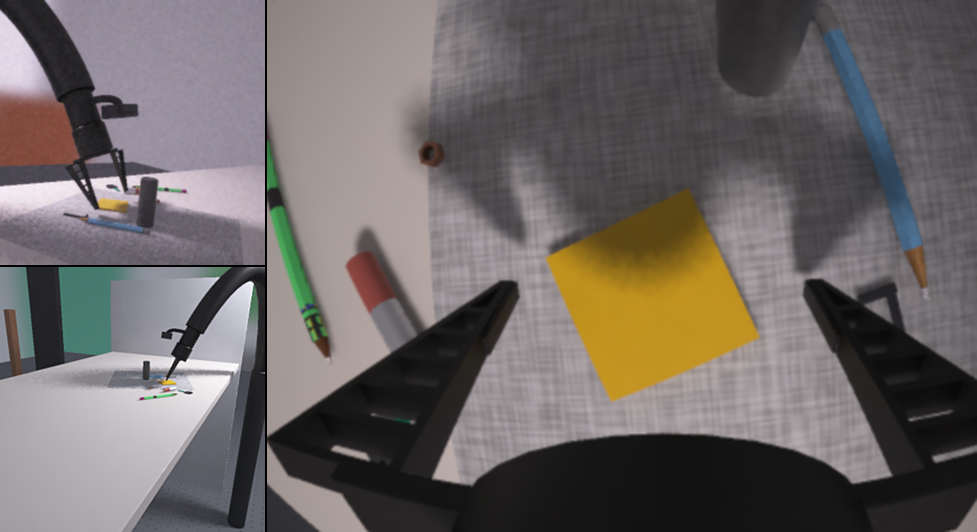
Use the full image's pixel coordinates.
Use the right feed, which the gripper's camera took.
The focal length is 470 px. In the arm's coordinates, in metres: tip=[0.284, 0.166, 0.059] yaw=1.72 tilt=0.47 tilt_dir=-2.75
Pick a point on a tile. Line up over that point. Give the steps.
Tile: pixel (652, 296)
Where the gripper would land: (664, 289)
Error right in the image ~ -0.003 m
Error up in the image ~ -0.003 m
Image right, in the arm's axes = (cos(yaw), sin(yaw)) = (cos(1.72), sin(1.72)) = (-0.149, 0.989)
Image up, in the arm's axes = (-sin(yaw), cos(yaw)) = (-0.989, -0.149)
Move = error right * image right + error up * image up = -0.003 * (-0.149, 0.989) + (-0.003) * (-0.989, -0.149) = (0.003, -0.003) m
New position = tip + move = (0.284, 0.166) + (0.003, -0.003) = (0.287, 0.163) m
Length of the move = sqrt(0.003**2 + (-0.003)**2) = 0.004 m
Lined up before moving (within 0.02 m)? 0.004 < 0.02, so yes
